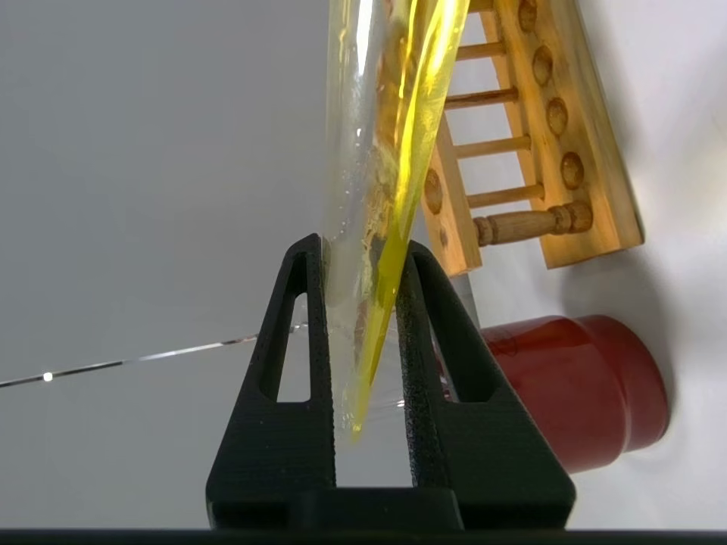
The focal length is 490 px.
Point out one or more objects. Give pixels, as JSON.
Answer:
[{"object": "tube", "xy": [379, 151]}]

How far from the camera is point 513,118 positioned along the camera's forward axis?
299 mm

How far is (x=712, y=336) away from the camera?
21.4 centimetres

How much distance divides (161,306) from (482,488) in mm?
396

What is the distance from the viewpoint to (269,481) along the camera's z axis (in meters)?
0.069

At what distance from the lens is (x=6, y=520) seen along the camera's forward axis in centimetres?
37.4

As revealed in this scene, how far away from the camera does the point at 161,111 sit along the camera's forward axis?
0.432m

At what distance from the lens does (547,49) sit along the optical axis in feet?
0.850

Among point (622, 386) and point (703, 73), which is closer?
point (703, 73)

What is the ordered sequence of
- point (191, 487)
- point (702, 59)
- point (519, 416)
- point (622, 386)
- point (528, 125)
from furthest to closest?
point (191, 487), point (528, 125), point (622, 386), point (702, 59), point (519, 416)

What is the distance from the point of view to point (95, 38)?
0.428 metres

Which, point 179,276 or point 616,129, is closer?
point 616,129

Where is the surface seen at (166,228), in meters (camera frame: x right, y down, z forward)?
(-0.177, -0.040, 0.423)

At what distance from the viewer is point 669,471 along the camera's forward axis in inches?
10.00

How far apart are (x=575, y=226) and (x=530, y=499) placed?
20.6 centimetres

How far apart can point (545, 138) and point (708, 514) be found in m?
0.194

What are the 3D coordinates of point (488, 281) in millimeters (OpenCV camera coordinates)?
(102, 7, 420)

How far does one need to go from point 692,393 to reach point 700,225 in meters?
0.077
